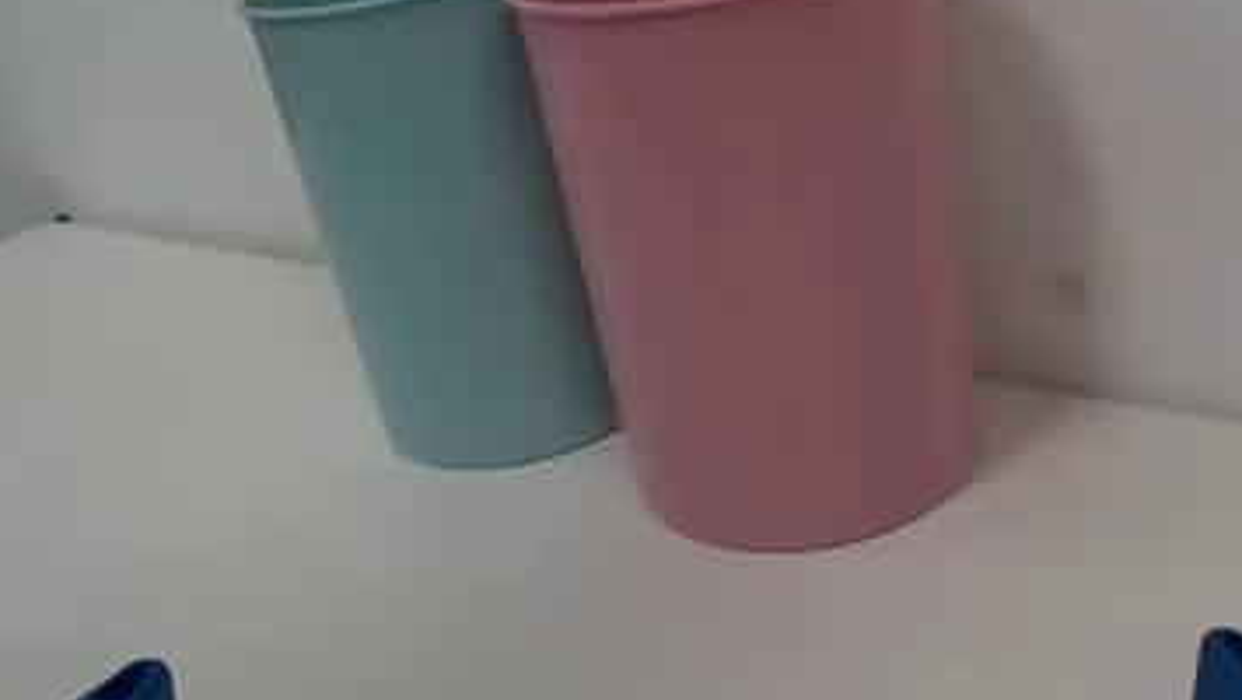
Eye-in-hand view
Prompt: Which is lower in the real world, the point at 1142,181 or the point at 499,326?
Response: The point at 499,326.

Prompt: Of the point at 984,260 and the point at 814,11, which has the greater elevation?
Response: The point at 814,11.

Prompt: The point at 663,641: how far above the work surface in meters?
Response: Approximately 0.000 m.

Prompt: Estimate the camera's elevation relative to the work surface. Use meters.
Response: Approximately 0.315 m.

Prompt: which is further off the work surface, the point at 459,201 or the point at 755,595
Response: The point at 459,201.

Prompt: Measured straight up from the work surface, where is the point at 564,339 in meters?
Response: Approximately 0.056 m.

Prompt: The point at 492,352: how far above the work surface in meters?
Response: Approximately 0.058 m.

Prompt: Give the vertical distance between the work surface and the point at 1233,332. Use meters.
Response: Approximately 0.037 m.

